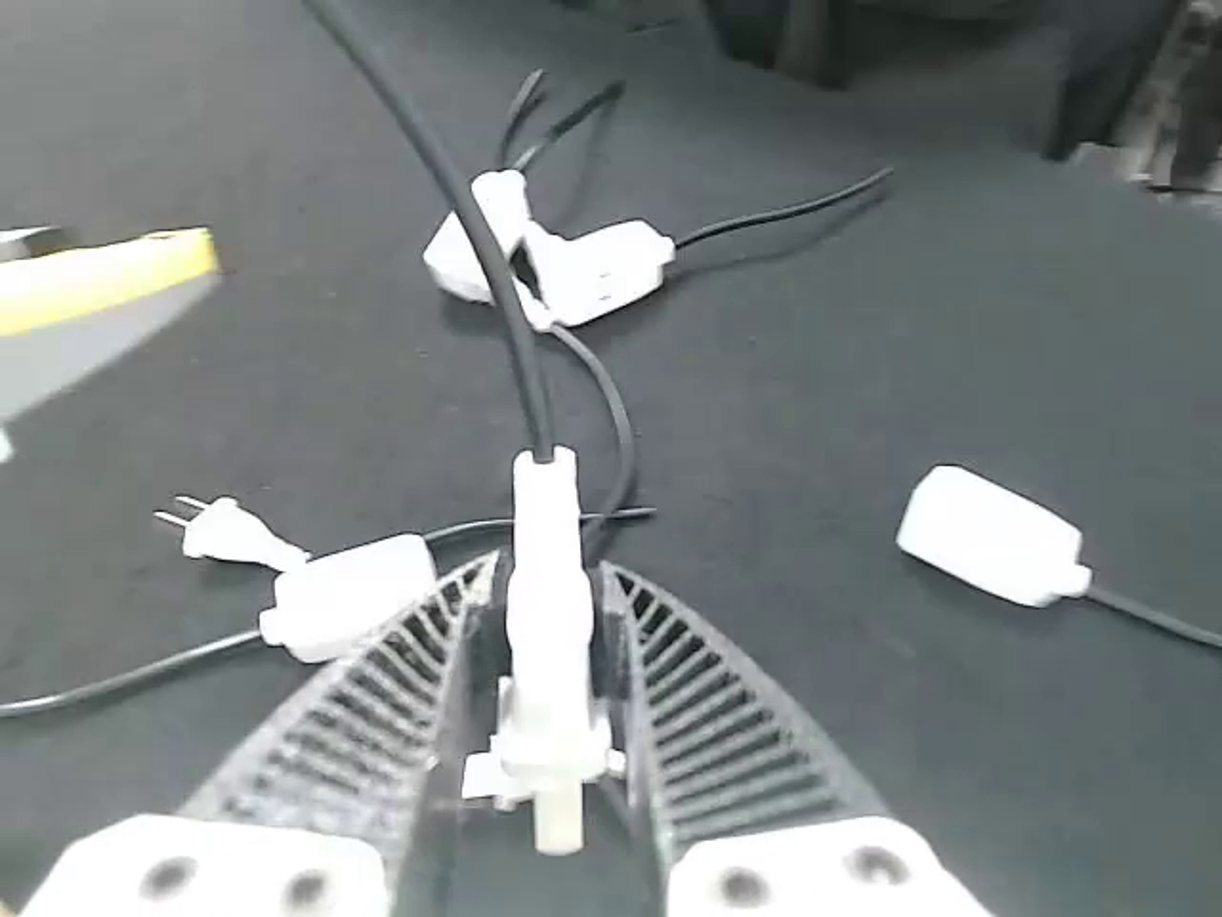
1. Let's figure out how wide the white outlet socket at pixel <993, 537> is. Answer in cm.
Approx. 3.3 centimeters.
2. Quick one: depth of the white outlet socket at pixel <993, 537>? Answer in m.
Approx. 0.287 meters.
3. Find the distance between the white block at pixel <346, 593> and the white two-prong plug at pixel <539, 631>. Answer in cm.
Approx. 17.7 centimeters.
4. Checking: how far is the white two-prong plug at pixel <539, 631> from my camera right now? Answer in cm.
Approx. 11.8 centimeters.
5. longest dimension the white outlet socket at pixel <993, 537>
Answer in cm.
Approx. 6.3 centimeters.
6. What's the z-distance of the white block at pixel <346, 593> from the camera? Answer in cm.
Approx. 27.8 centimeters.
